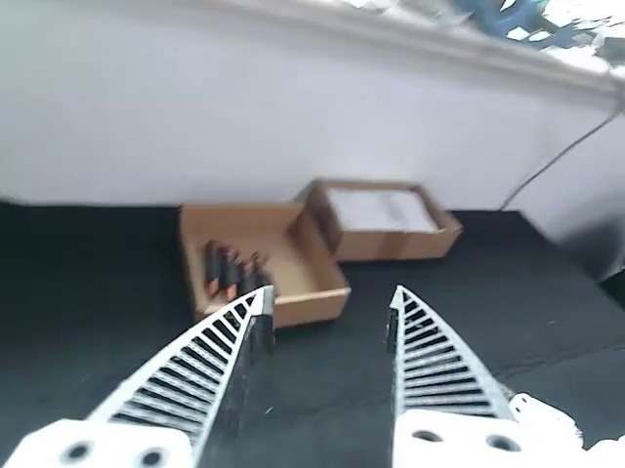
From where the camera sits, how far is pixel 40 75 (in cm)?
39.9

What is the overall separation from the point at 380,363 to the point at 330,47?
327 millimetres

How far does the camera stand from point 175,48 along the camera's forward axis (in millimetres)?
419

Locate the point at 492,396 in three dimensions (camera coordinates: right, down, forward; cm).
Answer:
(3.8, 3.4, 9.0)

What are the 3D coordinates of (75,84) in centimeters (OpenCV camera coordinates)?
(-21.2, -13.2, 41.4)

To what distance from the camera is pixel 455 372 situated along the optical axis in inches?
3.81

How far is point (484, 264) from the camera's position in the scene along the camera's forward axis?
622 millimetres

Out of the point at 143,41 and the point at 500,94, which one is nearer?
the point at 143,41

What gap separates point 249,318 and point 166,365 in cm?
2.8

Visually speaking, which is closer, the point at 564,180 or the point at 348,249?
the point at 348,249

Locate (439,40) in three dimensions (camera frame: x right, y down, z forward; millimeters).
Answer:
(155, -212, 507)

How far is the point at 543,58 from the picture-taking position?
57.7 centimetres

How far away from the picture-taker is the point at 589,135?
2.414 feet

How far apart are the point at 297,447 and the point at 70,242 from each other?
262 mm

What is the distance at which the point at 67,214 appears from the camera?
42.0 centimetres

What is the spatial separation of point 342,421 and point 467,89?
1.440ft

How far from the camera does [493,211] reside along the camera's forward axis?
2.488 feet

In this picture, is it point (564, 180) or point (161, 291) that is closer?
point (161, 291)

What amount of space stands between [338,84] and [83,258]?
1.057 feet

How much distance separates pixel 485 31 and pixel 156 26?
1.183 feet

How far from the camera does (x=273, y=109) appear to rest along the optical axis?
50.5 cm
